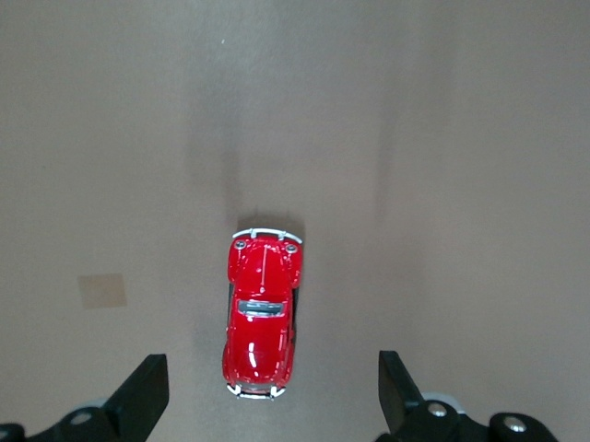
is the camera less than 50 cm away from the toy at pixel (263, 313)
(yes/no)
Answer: Yes.
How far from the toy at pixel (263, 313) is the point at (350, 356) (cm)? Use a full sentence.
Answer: The Euclidean distance from the point at (350, 356) to the toy at pixel (263, 313) measures 8.1 cm.
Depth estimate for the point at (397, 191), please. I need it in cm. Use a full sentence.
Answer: The camera is separated from the point at (397, 191) by 22.9 cm.
